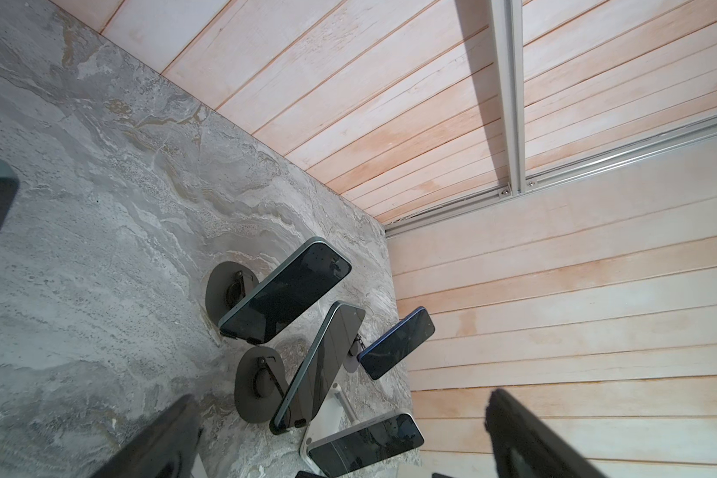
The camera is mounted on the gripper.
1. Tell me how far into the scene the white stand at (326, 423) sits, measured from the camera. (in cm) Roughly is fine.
46 centimeters.
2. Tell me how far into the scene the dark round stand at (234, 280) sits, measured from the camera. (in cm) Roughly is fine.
37 centimeters.
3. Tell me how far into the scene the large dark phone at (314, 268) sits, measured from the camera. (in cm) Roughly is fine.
30 centimeters.
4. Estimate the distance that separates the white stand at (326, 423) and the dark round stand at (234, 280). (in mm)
261 millimeters.
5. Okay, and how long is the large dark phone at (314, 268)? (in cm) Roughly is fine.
14 centimeters.
